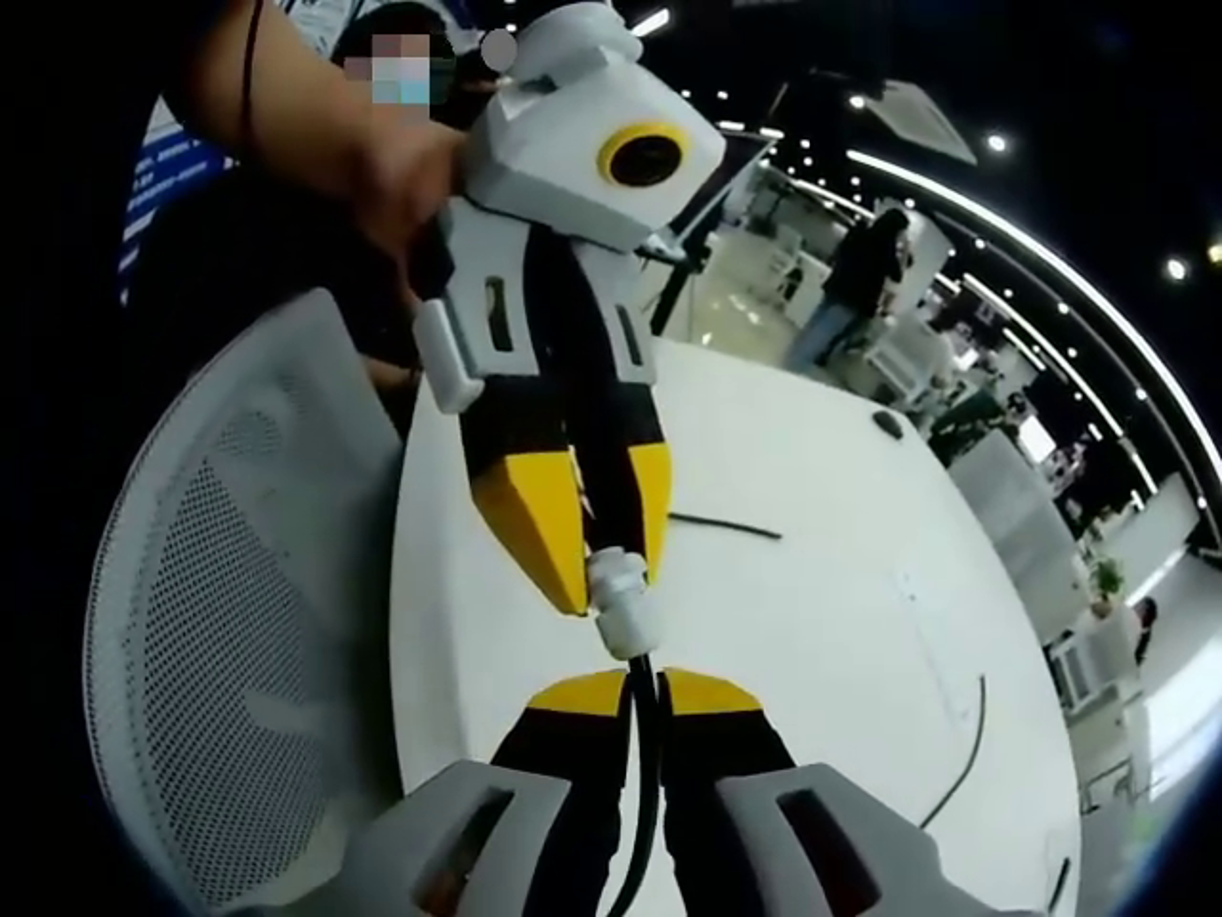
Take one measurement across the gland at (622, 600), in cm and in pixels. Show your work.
True size ≈ 3.3 cm
Edge pixels: (606, 548), (639, 656)
Size in the image = √((639 − 606)² + (656 − 548)²) = 113 px
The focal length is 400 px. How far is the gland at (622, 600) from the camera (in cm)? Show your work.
Distance = focal length × true size ÷ size in the image = 400 × 3.3 ÷ 113 = 11.7 cm
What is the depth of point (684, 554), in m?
0.362
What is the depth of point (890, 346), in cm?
239.9
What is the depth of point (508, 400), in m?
0.102
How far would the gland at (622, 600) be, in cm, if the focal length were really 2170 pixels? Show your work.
Distance = focal length × true size ÷ size in the image = 2170 × 3.3 ÷ 113 = 63.4 cm
